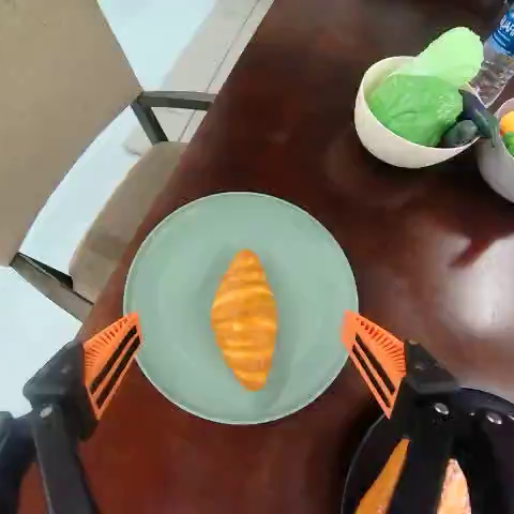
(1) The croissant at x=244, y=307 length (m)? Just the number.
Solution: 0.142
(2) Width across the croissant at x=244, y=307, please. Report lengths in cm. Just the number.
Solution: 6.6
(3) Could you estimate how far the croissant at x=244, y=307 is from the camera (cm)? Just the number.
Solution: 25.1
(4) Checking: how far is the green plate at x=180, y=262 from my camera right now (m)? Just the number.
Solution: 0.307
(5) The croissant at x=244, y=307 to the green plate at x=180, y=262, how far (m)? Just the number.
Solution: 0.105
